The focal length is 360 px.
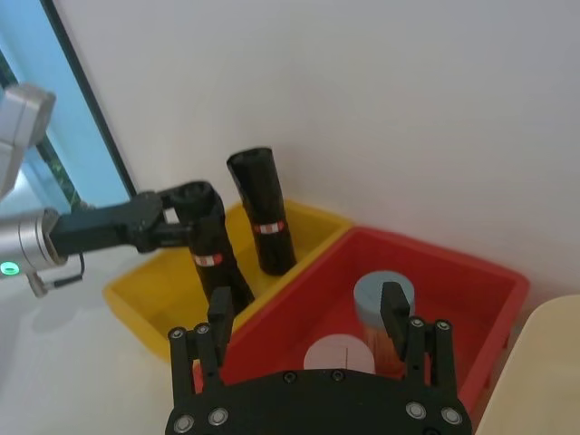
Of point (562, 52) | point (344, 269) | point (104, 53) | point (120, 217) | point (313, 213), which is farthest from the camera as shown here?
point (104, 53)

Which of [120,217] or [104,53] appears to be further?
[104,53]

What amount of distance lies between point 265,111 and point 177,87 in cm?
18.3

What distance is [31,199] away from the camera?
1730 millimetres

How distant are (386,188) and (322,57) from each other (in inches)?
5.84

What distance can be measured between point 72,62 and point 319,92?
622 mm

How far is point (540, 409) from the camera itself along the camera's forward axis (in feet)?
0.876

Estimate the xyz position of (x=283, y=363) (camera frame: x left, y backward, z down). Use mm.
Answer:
(8, -344, 142)

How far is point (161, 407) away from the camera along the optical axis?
0.330 m

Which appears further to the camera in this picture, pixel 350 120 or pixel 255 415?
pixel 350 120

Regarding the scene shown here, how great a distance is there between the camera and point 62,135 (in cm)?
114.7

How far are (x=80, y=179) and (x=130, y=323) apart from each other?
1.147 m

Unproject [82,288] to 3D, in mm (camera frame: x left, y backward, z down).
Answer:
(298, -502, 101)

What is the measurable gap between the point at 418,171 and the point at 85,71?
2.390 ft

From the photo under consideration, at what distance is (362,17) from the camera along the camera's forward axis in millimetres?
301

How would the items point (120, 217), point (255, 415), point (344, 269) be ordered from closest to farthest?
point (255, 415), point (120, 217), point (344, 269)

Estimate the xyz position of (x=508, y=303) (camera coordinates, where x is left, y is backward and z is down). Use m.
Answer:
(-0.173, -0.281, 0.068)

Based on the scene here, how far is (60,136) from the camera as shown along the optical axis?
3.874 feet

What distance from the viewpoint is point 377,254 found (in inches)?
15.55

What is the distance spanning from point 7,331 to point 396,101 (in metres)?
0.540

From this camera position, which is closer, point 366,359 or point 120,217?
point 366,359

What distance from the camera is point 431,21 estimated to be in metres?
0.266

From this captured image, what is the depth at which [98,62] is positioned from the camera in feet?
2.201
